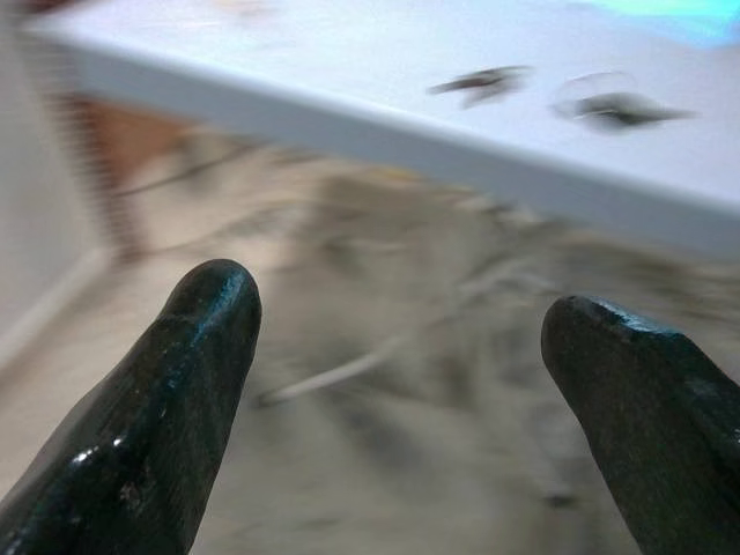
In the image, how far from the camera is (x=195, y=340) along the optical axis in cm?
7.1

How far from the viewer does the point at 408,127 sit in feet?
0.996

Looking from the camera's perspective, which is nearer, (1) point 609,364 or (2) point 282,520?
(1) point 609,364

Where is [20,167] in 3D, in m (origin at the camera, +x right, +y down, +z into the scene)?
(-0.617, -0.194, 0.818)

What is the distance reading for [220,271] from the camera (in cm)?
9.4

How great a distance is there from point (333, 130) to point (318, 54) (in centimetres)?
5.9

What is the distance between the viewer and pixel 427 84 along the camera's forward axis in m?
0.319

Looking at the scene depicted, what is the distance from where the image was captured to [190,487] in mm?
70

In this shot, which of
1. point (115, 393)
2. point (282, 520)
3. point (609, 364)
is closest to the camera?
point (115, 393)

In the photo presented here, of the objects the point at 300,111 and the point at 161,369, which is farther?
the point at 300,111

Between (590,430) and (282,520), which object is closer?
(590,430)

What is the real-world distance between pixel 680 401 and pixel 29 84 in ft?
3.402

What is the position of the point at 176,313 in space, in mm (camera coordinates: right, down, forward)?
(-33, 6, 78)

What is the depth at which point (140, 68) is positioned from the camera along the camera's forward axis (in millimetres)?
330

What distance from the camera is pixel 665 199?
291 millimetres

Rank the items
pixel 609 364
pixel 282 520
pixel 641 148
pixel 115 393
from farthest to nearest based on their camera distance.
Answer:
pixel 282 520 → pixel 641 148 → pixel 609 364 → pixel 115 393

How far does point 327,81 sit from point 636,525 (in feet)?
0.994

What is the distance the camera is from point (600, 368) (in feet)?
0.277

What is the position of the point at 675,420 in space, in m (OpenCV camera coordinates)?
(0.042, 0.020, 0.066)

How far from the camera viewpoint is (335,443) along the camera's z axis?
2.882ft

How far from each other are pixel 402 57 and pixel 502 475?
783mm

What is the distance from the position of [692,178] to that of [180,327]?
1.046 ft

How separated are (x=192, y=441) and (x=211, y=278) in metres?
0.032
